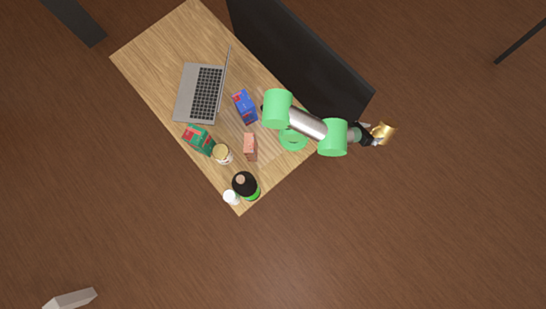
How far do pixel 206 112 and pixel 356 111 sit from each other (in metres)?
0.699

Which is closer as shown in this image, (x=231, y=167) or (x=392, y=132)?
(x=392, y=132)

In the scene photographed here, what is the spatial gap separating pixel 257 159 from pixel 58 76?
79.08 inches

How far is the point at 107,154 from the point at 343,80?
5.826 ft

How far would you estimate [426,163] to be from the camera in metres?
2.100

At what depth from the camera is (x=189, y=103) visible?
1448mm

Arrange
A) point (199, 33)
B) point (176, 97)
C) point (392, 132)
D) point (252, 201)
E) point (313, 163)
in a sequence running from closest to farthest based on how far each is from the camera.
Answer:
point (392, 132), point (252, 201), point (176, 97), point (199, 33), point (313, 163)

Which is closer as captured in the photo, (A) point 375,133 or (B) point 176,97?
(A) point 375,133

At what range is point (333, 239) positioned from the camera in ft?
6.569

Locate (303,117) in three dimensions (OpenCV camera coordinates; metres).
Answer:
(0.106, -0.128, 1.067)

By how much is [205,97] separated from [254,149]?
15.63 inches

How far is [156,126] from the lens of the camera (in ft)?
7.410

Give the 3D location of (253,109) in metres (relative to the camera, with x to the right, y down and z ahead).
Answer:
(-0.083, -0.188, 1.294)

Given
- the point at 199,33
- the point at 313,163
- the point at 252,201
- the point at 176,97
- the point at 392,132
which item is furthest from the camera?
the point at 313,163

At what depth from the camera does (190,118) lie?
1429mm

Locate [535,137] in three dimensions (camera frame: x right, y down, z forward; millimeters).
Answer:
(1801, -117, 2110)

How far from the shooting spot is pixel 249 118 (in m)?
1.358

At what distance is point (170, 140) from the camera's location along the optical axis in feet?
7.301

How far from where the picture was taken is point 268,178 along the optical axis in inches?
53.28

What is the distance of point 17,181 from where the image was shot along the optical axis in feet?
7.220

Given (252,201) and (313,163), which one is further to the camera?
(313,163)

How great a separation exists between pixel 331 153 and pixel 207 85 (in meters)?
0.713

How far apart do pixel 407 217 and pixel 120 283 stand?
1.920 m
